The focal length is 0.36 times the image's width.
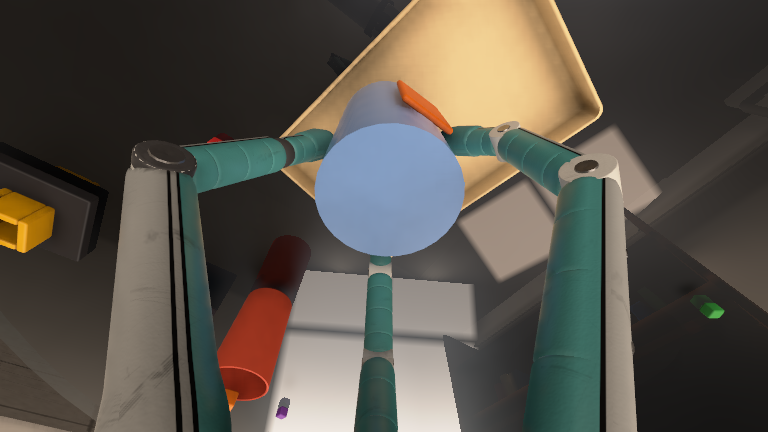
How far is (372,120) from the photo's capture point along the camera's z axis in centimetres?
11.7

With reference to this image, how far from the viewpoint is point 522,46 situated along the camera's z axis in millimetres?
218

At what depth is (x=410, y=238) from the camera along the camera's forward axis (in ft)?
0.46

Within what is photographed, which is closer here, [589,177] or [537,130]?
[589,177]

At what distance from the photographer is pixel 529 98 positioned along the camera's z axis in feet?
0.78

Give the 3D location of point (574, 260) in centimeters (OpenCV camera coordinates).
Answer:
(4.0, 0.9, 6.2)

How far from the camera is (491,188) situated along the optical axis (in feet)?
0.84

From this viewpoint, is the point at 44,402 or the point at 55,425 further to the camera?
the point at 55,425

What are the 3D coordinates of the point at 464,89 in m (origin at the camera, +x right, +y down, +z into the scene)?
(0.064, -0.100, 0.234)

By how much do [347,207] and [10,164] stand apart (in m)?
0.34

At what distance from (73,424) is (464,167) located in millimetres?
3308

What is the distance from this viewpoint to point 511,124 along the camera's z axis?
0.13 m

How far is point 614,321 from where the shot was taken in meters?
0.05

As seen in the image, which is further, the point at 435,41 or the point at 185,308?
the point at 435,41

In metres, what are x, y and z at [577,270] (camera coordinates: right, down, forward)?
(0.039, 0.011, 0.060)

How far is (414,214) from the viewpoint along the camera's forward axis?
0.432ft

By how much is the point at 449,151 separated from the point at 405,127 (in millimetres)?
20

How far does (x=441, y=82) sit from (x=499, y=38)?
0.161ft

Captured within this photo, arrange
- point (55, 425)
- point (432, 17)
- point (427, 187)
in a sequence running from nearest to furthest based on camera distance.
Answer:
point (427, 187) → point (432, 17) → point (55, 425)

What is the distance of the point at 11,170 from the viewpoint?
26.0 cm

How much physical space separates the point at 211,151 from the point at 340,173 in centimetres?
4.6

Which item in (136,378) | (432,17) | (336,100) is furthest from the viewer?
(336,100)

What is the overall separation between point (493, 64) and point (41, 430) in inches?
138.85
